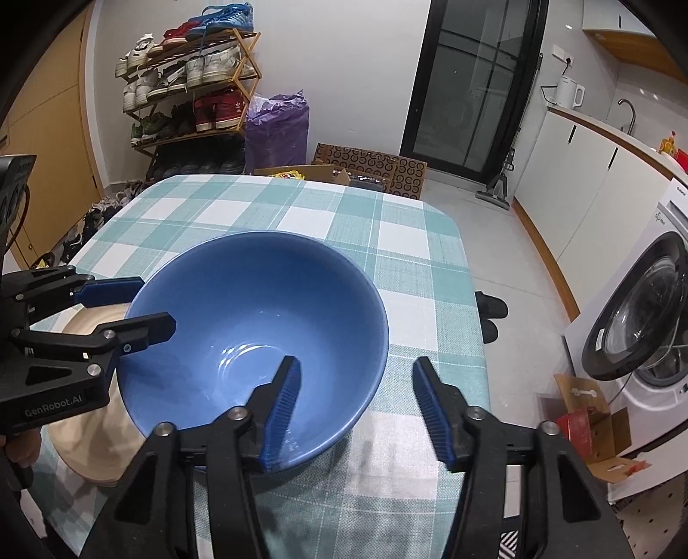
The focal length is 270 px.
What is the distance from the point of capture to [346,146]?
1036 millimetres

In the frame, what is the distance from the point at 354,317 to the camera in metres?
0.17

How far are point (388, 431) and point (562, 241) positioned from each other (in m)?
1.42

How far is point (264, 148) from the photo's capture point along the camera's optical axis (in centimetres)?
78.2

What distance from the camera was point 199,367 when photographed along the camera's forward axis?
175 millimetres

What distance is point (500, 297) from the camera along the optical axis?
39.15 inches

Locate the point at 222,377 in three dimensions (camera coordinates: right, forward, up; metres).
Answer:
(-0.106, 0.183, -0.063)

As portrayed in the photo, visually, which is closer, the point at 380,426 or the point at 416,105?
the point at 380,426

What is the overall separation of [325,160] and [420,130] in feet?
2.89

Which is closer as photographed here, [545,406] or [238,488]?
[238,488]

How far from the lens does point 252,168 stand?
2.790 ft

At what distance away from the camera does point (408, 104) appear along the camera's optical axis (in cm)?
85.9

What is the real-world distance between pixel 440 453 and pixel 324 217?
381mm

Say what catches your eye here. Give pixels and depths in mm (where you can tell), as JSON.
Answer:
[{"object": "bowl", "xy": [258, 310], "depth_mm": 212}, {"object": "purple bag", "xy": [278, 125], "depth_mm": 730}, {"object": "shoe rack", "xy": [189, 91]}]

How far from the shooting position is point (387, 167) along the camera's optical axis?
1037 mm

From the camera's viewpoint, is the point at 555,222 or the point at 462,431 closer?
the point at 462,431

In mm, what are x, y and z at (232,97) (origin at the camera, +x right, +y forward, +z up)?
(-467, 702, 756)

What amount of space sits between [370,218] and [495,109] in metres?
1.64
